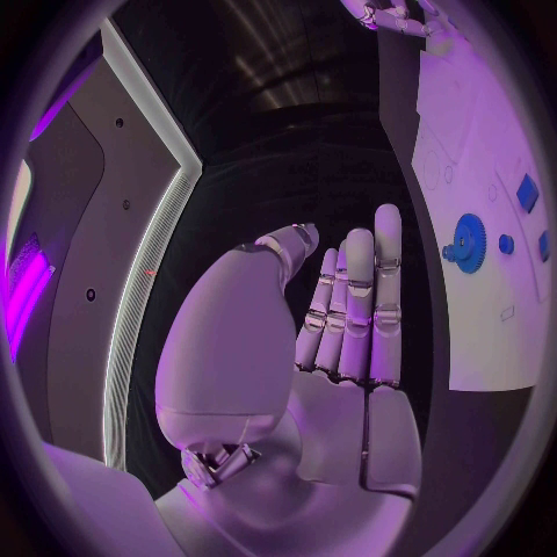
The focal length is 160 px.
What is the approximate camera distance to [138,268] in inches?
42.63

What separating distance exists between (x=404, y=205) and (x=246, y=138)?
1416 millimetres

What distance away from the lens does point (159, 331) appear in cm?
96.0

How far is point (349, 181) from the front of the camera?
75.5cm

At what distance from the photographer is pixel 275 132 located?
1.155m

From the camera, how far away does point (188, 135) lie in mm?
1401

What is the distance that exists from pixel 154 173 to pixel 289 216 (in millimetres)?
1543

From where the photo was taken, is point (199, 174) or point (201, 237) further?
point (199, 174)

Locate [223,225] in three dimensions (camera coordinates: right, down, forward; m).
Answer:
(-0.388, -0.294, 1.004)

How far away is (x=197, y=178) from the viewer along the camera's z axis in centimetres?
154.7

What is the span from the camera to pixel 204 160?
1.559 metres

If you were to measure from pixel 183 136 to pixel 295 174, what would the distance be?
5.317 ft

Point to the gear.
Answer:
[469,243]

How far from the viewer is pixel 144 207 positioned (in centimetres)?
113.8

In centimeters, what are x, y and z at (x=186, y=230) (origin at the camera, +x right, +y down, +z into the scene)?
(-81.3, -34.1, 119.1)

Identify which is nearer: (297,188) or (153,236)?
(297,188)

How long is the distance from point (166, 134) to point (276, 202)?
1658 millimetres

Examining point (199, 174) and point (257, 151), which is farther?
point (199, 174)
